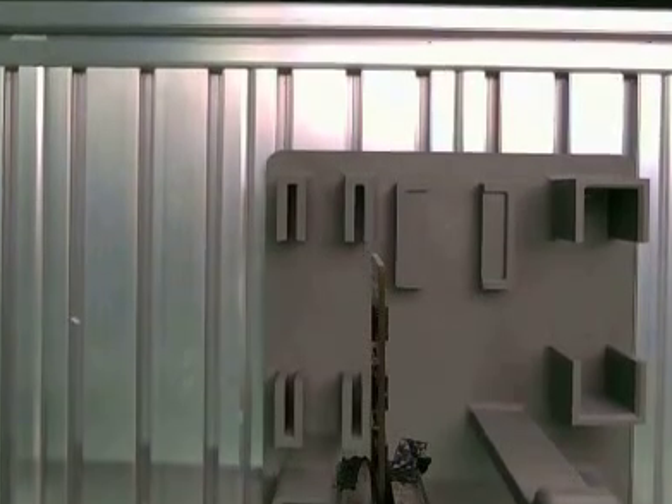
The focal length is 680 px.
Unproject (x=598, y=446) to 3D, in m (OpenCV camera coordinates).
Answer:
(0.149, 0.110, 0.393)

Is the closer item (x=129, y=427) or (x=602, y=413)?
(x=602, y=413)

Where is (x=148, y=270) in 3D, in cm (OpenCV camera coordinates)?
(-10.8, 1.0, 39.2)

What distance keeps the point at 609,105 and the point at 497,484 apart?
22.5 centimetres

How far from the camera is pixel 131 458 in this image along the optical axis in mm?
402

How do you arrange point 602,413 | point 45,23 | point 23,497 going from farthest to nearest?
1. point 23,497
2. point 45,23
3. point 602,413

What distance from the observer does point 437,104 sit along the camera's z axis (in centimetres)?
38.5

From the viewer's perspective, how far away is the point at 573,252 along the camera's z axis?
38.4 centimetres

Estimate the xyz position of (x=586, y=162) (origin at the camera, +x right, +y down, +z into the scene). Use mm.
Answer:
(142, -51, 382)

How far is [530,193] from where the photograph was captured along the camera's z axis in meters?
0.38

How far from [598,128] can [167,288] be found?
26.4 cm

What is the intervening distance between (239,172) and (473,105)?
0.14 meters

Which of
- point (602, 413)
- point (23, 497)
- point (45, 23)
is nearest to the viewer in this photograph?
point (602, 413)

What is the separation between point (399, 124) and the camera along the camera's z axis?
38.5cm

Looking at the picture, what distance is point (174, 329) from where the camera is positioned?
0.40 metres

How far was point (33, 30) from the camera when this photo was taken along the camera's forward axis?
383mm

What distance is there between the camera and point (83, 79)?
0.39 metres

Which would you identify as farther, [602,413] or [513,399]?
[513,399]

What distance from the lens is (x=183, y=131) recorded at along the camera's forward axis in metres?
0.39

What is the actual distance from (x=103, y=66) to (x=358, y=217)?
0.560ft

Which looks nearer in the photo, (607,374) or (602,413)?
(602,413)

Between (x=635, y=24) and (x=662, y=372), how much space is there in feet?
0.66

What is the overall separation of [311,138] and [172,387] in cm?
16.4
